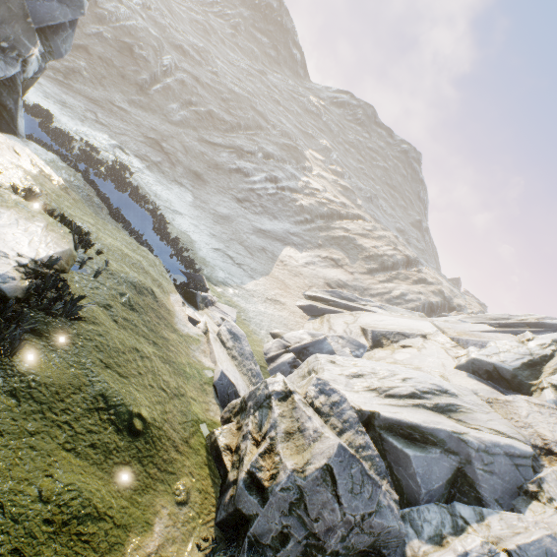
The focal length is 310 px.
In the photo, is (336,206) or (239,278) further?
(336,206)

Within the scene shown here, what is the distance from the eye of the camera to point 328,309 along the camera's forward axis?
2124cm

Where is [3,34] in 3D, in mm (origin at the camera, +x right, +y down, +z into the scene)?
(-7714, -6798, 8854)

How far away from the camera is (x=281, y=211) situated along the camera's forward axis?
33.0 meters

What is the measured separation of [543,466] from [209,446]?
8270mm

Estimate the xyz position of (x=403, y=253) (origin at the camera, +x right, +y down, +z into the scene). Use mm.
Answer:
(16028, -3094, 41211)

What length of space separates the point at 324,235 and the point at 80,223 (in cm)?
2772

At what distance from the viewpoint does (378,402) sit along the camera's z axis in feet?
26.6

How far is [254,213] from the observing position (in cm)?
2993

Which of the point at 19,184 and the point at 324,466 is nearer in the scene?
the point at 324,466

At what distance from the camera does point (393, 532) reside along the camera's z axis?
482cm

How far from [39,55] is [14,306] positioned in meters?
11.9

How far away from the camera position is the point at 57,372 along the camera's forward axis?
13.9 ft

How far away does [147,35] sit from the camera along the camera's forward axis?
114 ft

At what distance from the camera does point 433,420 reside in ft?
25.0

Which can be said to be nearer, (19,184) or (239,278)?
(19,184)

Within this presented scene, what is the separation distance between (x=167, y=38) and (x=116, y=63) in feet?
54.8

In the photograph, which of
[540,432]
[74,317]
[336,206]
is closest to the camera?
[74,317]

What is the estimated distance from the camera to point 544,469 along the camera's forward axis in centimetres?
712

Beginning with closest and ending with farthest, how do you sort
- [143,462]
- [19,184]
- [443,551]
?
1. [143,462]
2. [443,551]
3. [19,184]

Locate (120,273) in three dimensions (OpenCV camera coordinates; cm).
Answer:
(-389, -12, 761)

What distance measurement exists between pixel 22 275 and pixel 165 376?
3175 millimetres

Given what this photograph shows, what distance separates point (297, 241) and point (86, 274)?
990 inches
